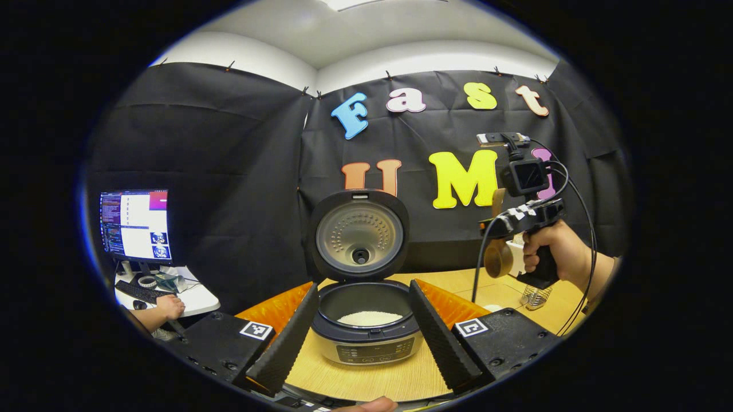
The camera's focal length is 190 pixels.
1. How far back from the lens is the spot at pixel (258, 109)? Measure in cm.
74.1 cm
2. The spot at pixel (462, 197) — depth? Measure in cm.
72.5 cm
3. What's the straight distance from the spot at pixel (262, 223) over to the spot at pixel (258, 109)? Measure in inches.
28.6 in
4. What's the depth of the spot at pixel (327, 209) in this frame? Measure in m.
0.349 m
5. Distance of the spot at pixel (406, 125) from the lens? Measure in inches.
32.8 in
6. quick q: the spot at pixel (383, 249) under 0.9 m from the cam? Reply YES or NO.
YES
